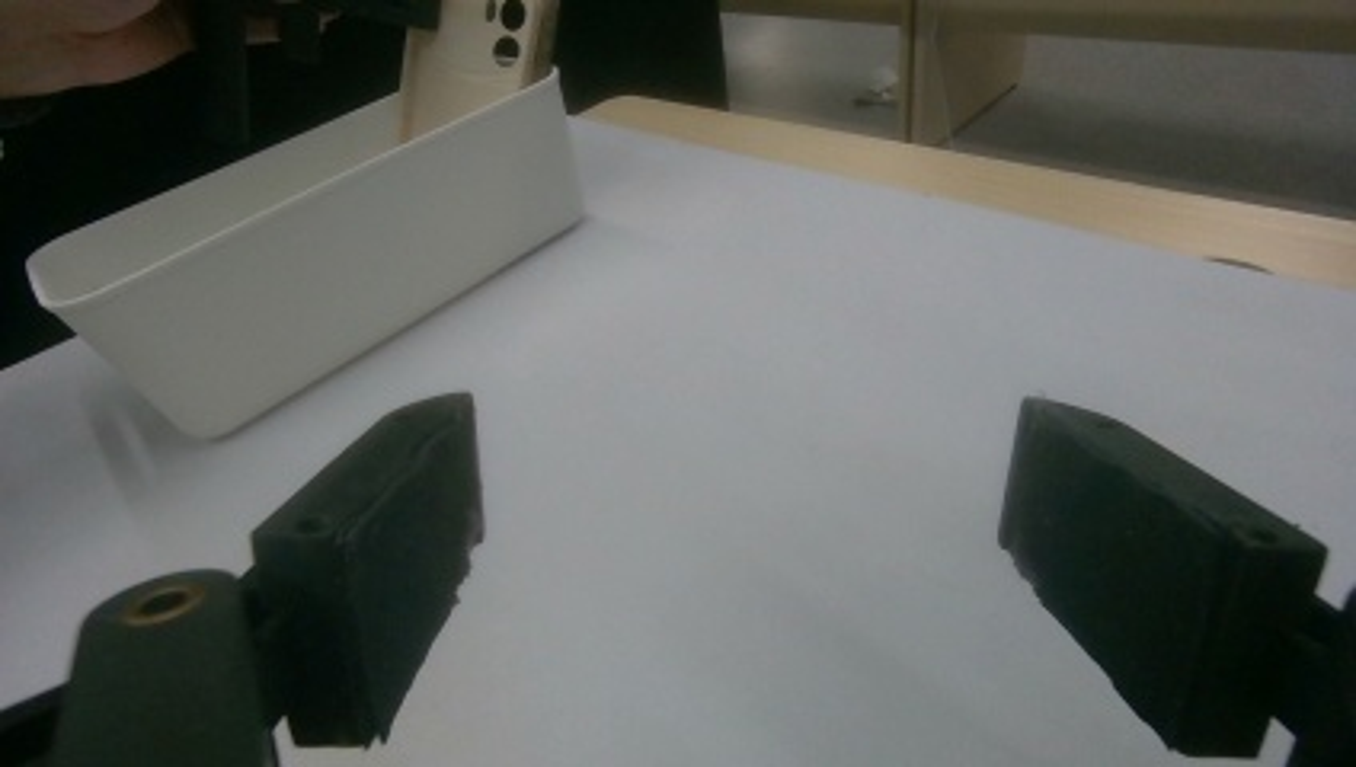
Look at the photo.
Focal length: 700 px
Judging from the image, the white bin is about 25.8 centimetres long.
